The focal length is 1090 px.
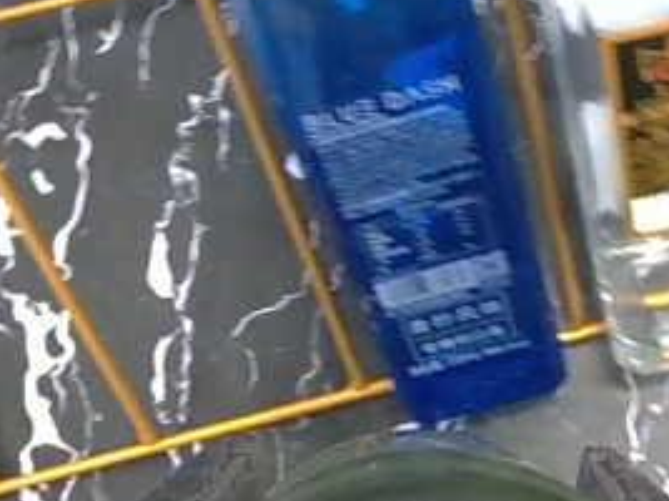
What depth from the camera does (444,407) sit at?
379 mm

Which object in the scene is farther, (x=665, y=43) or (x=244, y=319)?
(x=244, y=319)

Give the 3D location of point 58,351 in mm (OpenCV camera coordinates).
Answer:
(-112, 42, 456)

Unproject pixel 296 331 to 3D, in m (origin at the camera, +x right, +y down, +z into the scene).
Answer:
(-0.014, 0.033, 0.435)

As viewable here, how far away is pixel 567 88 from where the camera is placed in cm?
30.6

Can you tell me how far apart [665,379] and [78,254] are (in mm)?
242

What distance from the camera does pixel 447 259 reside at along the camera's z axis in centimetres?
32.9

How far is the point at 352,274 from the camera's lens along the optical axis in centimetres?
33.5

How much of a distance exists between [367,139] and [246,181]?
15.7 cm

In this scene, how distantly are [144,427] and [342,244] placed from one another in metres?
0.151

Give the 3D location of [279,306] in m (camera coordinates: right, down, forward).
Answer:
(-0.021, 0.023, 0.439)

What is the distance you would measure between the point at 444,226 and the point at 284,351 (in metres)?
0.134

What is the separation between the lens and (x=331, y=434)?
16.75 inches

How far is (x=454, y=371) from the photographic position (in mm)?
364

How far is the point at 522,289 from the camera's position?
34.2 cm

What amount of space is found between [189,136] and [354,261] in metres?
0.152

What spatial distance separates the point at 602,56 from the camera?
0.292 metres

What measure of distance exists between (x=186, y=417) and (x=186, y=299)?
1.87 inches

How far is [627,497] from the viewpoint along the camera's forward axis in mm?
118
